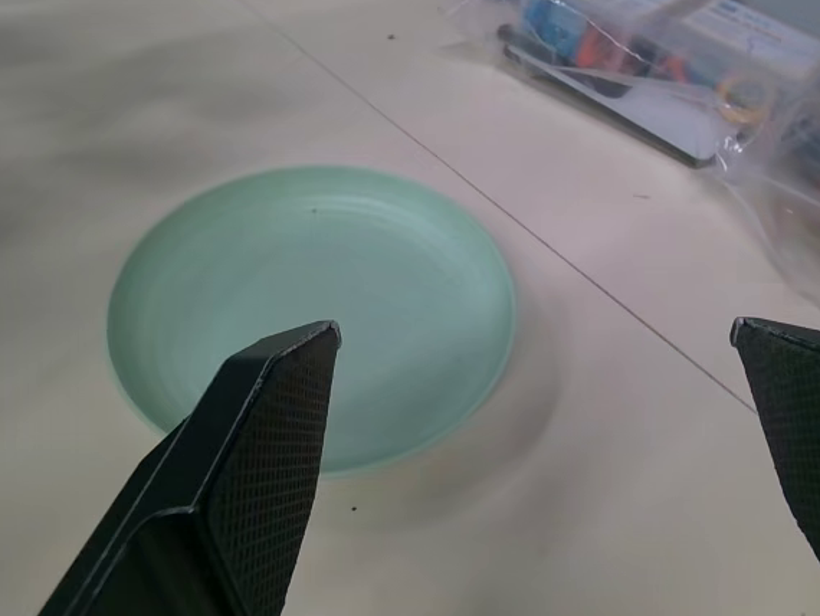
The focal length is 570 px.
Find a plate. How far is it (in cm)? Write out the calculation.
Pixel: (310, 308)
Edge pixels: (126, 265), (506, 361)
Apparent span = √((506 - 126)² + (361 - 265)²) = 392 px
True span ≈ 18.8 cm
Distance = focal length × true span / apparent span = 570 × 18.8 / 392 = 27.3 cm
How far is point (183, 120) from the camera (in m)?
0.39
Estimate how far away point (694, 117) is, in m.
0.43
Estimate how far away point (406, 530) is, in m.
0.23
